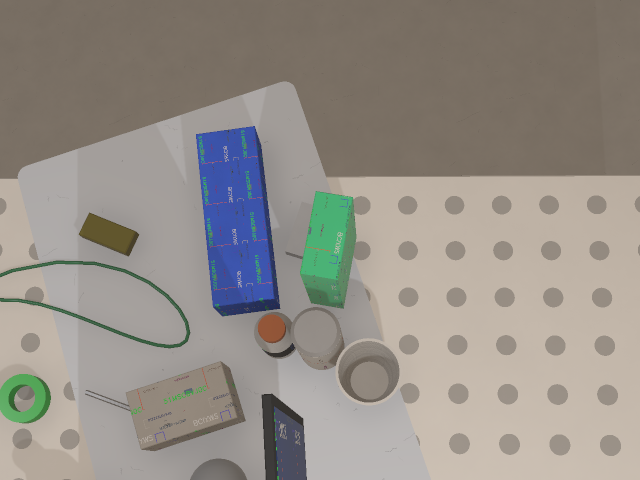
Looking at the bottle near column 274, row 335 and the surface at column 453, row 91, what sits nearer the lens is the bottle near column 274, row 335.
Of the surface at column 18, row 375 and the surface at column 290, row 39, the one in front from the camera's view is the surface at column 18, row 375.
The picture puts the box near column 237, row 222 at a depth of 1114 millimetres.
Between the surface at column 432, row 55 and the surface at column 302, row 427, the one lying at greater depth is the surface at column 432, row 55.
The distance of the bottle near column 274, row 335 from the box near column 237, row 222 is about 145 millimetres.
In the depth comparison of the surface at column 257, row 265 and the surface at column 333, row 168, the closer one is the surface at column 257, row 265.
